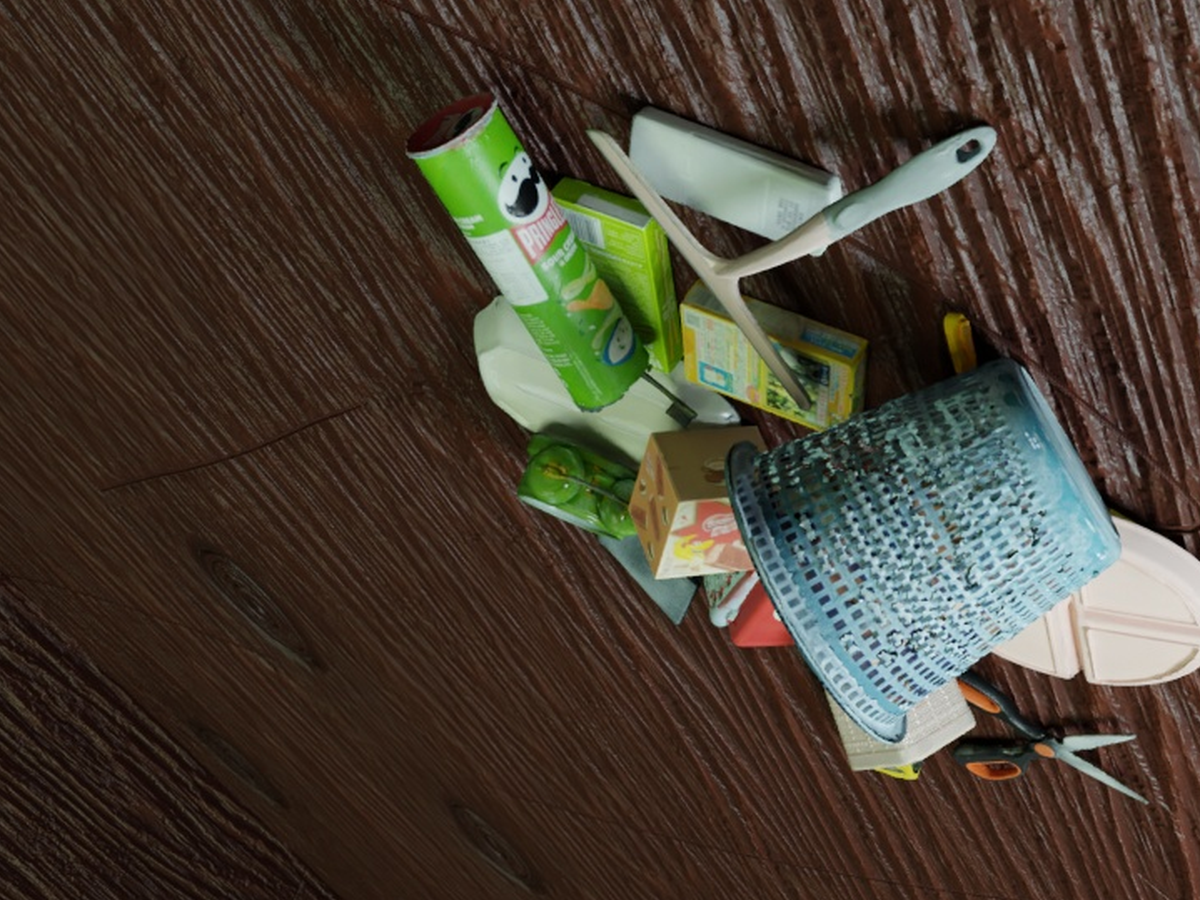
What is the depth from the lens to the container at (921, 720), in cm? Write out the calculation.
Opposite edges: (836, 727), (975, 719)
Physical size across the view: about 12.0 cm
Size in pixels = sqrt((975 - 836)^2 + (727 - 719)^2) = 139 px
Focal length: about 1530 px
Distance = focal length * physical size / size in pixels = 1530 * 12.0 / 139 = 132.1 cm
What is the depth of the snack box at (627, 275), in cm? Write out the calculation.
Opposite edges: (564, 177), (673, 368)
Physical size across the view: about 16.5 cm
Size in pixels = sqrt((673 - 564)^2 + (368 - 177)^2) = 220 px
Distance = focal length * physical size / size in pixels = 1530 * 16.5 / 220 = 114.8 cm
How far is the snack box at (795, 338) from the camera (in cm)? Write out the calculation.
Opposite edges: (681, 327), (864, 393)
Physical size across the view: about 14.3 cm
Size in pixels = sqrt((864 - 681)^2 + (393 - 327)^2) = 195 px
Distance = focal length * physical size / size in pixels = 1530 * 14.3 / 195 = 112.2 cm
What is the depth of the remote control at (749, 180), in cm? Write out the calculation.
Opposite edges: (631, 121), (840, 199)
Physical size across the view: about 14.7 cm
Size in pixels = sqrt((840 - 631)^2 + (199 - 121)^2) = 223 px
Distance = focal length * physical size / size in pixels = 1530 * 14.7 / 223 = 100.9 cm
